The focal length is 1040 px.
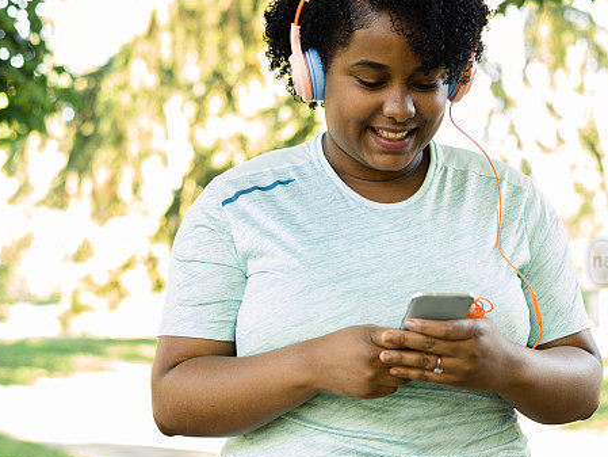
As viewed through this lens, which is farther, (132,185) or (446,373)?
(132,185)

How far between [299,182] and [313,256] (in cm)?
16

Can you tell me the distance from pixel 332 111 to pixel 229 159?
8.60 m

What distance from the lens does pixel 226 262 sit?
5.61 ft

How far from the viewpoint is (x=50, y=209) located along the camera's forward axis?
1089 centimetres

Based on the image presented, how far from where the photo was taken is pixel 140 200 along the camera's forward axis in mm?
10373

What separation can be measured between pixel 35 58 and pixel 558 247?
4.41 metres

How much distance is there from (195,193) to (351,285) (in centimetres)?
878

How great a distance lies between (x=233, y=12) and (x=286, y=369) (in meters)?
9.32

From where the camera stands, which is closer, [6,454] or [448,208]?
[448,208]

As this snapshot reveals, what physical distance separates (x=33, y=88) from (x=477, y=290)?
14.1 ft

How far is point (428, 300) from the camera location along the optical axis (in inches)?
56.9

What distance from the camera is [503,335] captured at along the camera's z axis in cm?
161

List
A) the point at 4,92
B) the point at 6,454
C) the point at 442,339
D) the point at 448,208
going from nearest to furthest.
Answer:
the point at 442,339
the point at 448,208
the point at 4,92
the point at 6,454

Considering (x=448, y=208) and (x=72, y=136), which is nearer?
(x=448, y=208)

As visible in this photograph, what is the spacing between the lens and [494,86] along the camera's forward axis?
10.5 metres

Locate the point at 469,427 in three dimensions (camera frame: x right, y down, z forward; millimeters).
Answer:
(268, 323, 1673)

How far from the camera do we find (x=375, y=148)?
69.0 inches

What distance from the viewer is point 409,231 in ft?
5.65

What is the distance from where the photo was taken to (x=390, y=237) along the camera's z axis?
1.72 meters

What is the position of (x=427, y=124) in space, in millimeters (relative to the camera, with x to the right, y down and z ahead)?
(208, -176, 1761)

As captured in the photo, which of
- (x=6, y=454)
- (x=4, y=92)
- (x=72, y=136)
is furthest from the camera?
(x=72, y=136)

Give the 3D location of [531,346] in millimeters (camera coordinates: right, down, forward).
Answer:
(400, 207, 1814)
